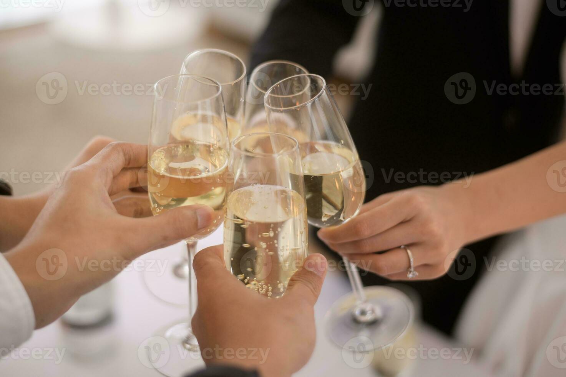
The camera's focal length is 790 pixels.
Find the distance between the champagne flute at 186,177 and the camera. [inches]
21.0 in

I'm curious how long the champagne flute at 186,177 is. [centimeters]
20.5 cm

